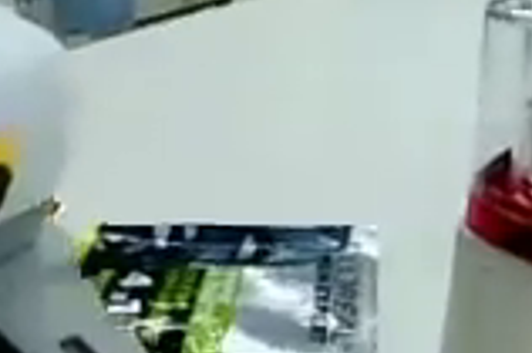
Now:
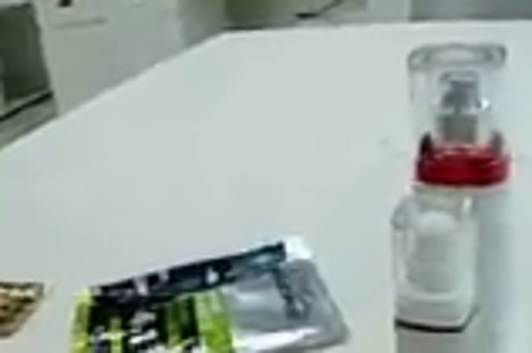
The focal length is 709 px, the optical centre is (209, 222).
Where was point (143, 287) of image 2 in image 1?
[161, 239]
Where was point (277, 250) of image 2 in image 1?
[340, 235]
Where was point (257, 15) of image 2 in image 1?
out of view
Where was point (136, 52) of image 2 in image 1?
out of view
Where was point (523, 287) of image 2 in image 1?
out of view
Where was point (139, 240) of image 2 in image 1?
[190, 178]
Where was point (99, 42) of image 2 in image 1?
out of view
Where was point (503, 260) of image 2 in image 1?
out of view
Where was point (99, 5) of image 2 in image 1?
out of view
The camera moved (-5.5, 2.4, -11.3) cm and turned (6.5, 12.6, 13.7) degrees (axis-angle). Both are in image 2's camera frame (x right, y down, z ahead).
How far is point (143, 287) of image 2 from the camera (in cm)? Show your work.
In image 1: (161, 239)
Lens distortion: small
Without the rotation = (161, 239) rotated by (-6.5, -12.6, -13.7) degrees = (15, 353)
Disparity in x = 15 - 143 = -128 px
Pixels from centre = 15 - 209 = -194 px
Depth = (focal length × move right - pixels from centre × move ahead) / disparity = (709 × (-5.5) - (-194) × (-11.3)) / (-128) = (-3899.5 - 2192.2) / (-128) = -6091.7 / (-128) = 47.6 cm
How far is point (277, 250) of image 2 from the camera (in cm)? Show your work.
In image 1: (340, 235)
Lens distortion: small
Without the rotation = (340, 235) rotated by (-6.5, -12.6, -13.7) degrees = (193, 302)
Disparity in x = 193 - 277 = -84 px
Pixels from centre = 193 - 209 = -16 px
Depth = (focal length × move right - pixels from centre × move ahead) / disparity = (709 × (-5.5) - (-16) × (-11.3)) / (-84) = (-3899.5 - 180.8) / (-84) = -4080.3 / (-84) = 48.6 cm
